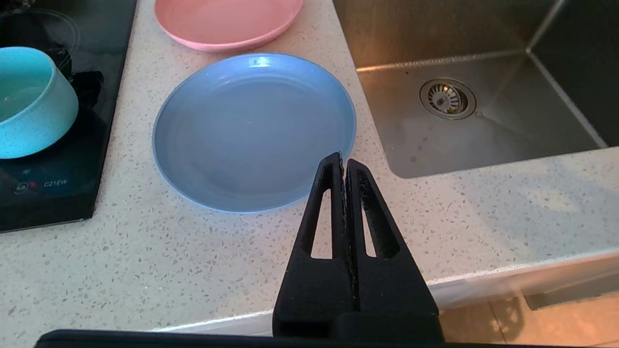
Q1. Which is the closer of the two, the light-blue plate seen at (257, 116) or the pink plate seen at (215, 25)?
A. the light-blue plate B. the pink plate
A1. A

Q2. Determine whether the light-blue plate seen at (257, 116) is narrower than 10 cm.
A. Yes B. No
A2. B

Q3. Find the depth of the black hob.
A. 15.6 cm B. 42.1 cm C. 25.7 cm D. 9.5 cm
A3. B

